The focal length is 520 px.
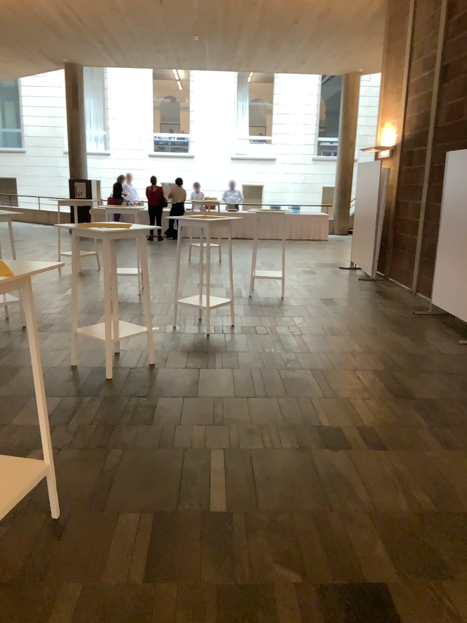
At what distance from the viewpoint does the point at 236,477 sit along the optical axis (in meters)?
2.76

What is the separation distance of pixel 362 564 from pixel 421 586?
0.23 m

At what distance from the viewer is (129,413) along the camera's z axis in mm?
3496

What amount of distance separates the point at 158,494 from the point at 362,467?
1.14 meters

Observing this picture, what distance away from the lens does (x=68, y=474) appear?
9.04ft

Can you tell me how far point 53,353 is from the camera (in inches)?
184

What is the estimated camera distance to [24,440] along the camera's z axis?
309 cm

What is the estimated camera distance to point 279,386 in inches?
158

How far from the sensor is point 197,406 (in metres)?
3.63

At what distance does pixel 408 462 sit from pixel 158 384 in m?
1.92

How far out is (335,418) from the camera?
11.5 feet

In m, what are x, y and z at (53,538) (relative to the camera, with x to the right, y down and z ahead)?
(-0.79, 1.00, 2.26)

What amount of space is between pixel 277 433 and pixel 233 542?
107 centimetres

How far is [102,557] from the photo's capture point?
215 centimetres

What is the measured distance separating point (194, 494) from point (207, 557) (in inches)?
18.2

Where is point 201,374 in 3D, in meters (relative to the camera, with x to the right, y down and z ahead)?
(-0.27, 0.53, 4.21)

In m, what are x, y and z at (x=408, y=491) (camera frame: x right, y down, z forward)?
(0.90, 0.94, 2.68)
